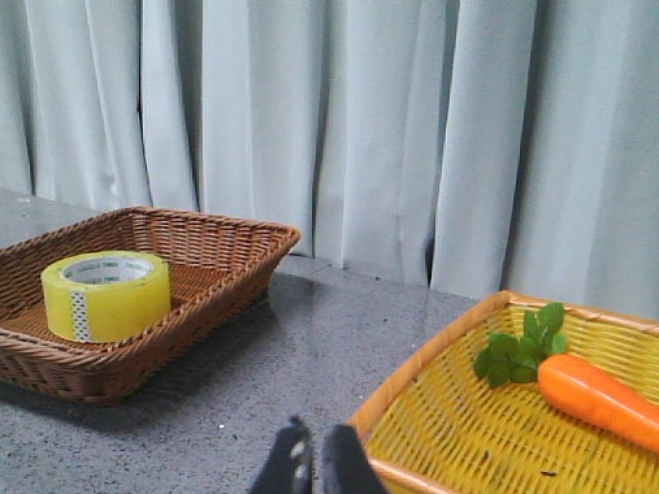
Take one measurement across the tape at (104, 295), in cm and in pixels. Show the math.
True span: about 10.6 cm
Opposite edges: (46, 303), (169, 289)
Span in the image = sqrt((169 - 46)^2 + (303 - 289)^2) = 124 px
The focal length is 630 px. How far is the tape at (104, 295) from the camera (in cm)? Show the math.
Distance = focal length * true span / span in the image = 630 * 10.6 / 124 = 53.9 cm
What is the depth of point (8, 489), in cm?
40.2
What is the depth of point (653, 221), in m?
0.611
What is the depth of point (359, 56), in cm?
67.5
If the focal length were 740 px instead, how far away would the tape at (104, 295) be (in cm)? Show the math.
Distance = focal length * true span / span in the image = 740 * 10.6 / 124 = 63.3 cm
